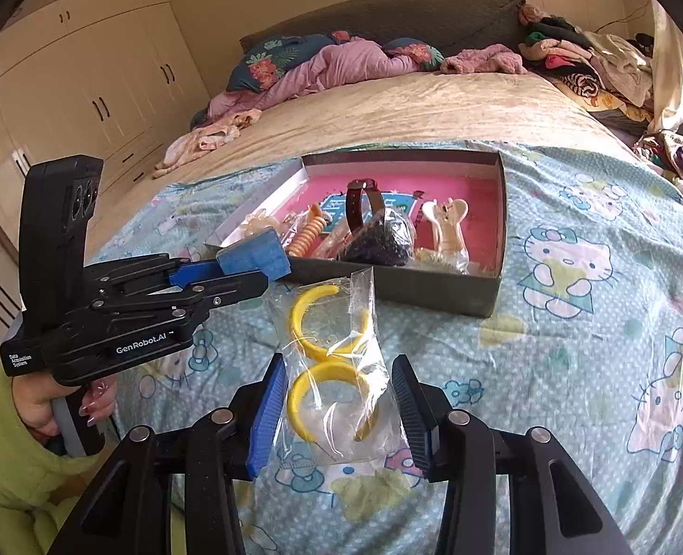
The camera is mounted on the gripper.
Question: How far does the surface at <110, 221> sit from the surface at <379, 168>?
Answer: approx. 1027 mm

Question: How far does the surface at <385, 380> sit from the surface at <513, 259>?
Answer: approx. 178 mm

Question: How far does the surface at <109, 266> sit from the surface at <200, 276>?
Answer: approx. 76 mm

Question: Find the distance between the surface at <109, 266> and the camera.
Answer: approx. 159 mm

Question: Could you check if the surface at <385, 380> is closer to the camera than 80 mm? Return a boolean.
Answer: false

